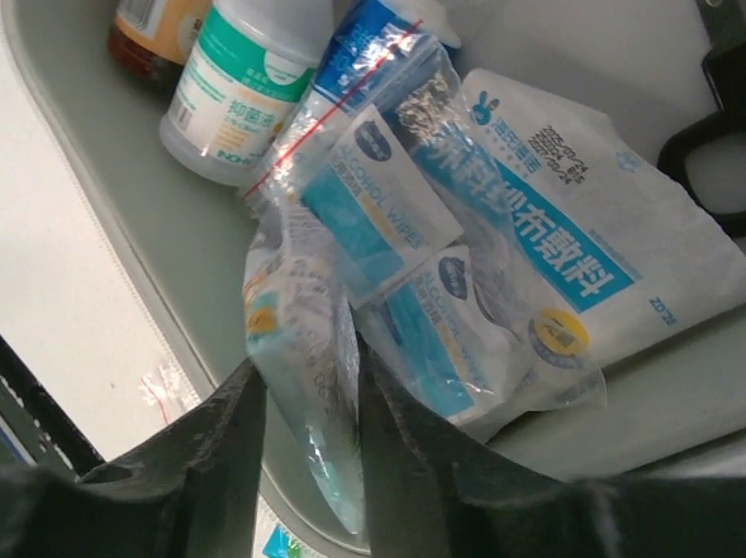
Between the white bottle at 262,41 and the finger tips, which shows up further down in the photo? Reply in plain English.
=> The finger tips are further down in the photo.
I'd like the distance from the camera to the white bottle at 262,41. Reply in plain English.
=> Along the camera's viewing axis, the white bottle at 262,41 is 17.7 centimeters out.
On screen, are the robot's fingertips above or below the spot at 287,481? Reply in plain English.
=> The robot's fingertips appear above the spot at 287,481 in the image.
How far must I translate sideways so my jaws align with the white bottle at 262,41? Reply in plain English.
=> Seen from the wrist camera, the white bottle at 262,41 is offset from the fingertips by 1.5 centimeters left.
